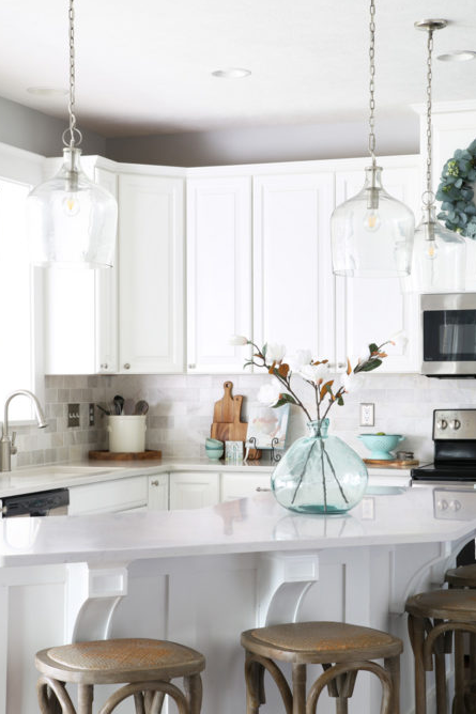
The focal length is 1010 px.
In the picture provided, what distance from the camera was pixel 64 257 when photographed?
2.58m

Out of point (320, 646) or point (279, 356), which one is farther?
point (279, 356)

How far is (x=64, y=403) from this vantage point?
563 cm

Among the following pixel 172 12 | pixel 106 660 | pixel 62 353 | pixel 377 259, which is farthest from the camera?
pixel 62 353

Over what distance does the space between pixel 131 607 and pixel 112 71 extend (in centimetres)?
281

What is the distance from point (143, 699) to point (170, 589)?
344 millimetres

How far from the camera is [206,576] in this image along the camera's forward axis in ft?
9.27

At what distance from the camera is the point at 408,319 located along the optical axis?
524cm

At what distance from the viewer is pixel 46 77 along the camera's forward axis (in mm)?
4771

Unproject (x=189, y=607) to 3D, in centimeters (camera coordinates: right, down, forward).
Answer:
(-13, 69, 279)

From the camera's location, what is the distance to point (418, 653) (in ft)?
9.95

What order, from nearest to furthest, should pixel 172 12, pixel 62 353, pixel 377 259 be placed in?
pixel 377 259 < pixel 172 12 < pixel 62 353

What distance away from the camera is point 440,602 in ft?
9.98

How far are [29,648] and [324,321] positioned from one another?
120 inches

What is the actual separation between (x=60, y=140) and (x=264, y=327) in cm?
155

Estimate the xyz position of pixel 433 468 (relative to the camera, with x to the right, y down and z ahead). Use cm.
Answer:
(97, 55, 499)

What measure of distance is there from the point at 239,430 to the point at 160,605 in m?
3.10

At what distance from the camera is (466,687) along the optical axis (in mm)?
3514

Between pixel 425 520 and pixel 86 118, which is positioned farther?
pixel 86 118

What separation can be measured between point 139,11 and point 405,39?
1127 millimetres

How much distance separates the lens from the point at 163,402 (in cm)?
603

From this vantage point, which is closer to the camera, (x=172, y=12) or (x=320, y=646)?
(x=320, y=646)

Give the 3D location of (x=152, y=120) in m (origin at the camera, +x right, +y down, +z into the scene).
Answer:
(-0.48, -1.32, 5.62)
